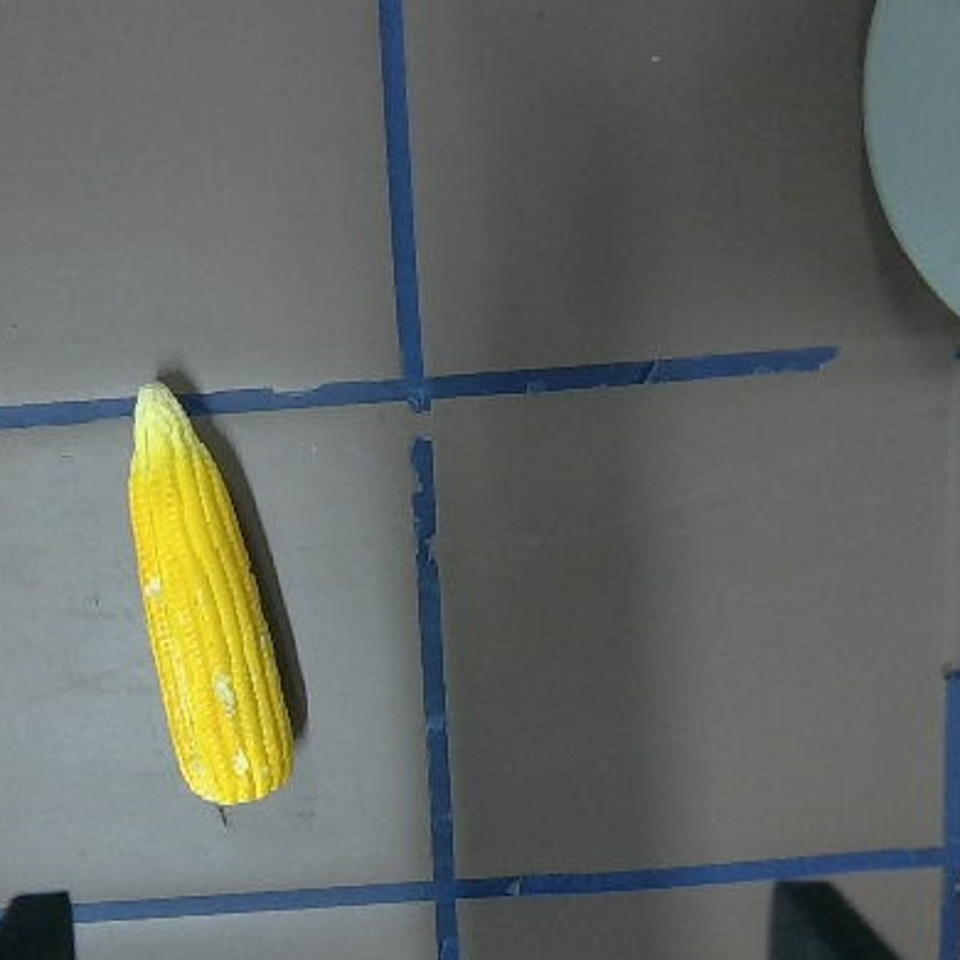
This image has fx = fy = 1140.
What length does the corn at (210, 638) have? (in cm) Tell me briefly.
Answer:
The span of the corn at (210, 638) along its longest direction is 19.1 cm.
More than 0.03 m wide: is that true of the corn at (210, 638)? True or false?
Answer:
True
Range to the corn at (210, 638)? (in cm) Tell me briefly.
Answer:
The corn at (210, 638) sits 49.5 cm from the camera.
